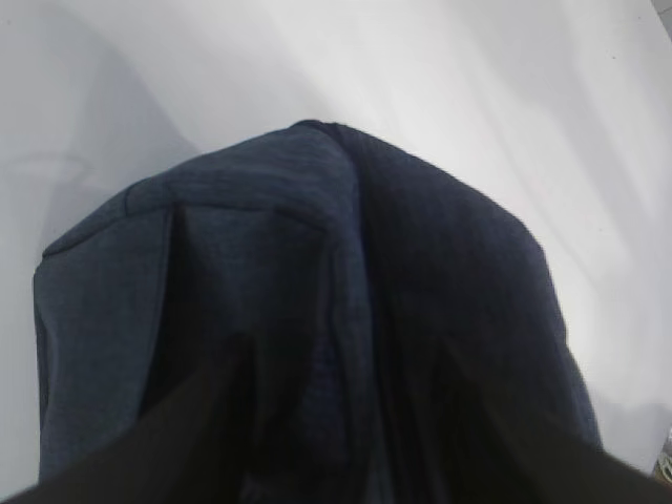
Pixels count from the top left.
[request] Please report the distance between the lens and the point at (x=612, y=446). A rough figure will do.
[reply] The point at (x=612, y=446) sits about 0.43 m away.
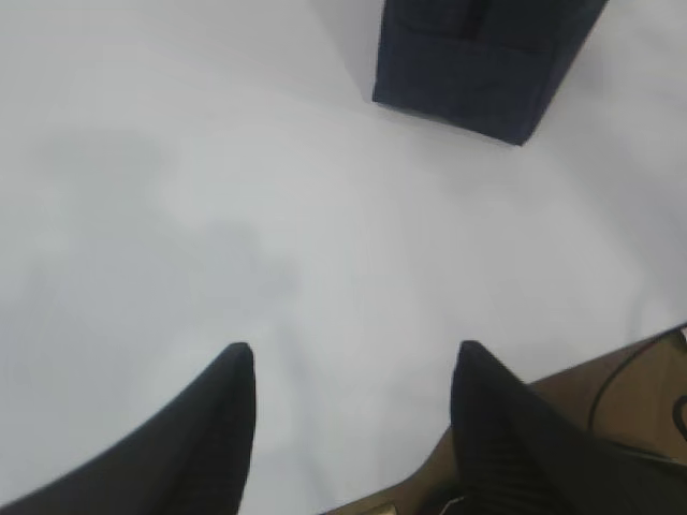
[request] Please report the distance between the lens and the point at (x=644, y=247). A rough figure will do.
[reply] The point at (x=644, y=247) sits about 0.37 m away.
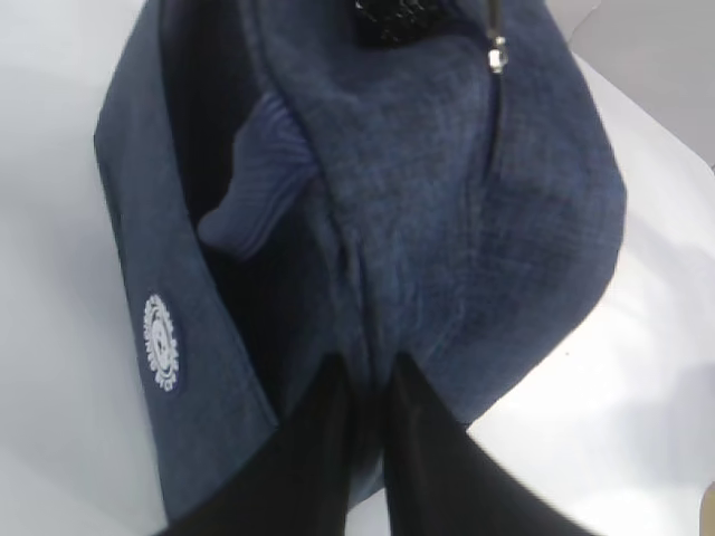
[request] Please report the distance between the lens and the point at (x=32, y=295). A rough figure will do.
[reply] The point at (x=32, y=295) sits about 0.24 m away.
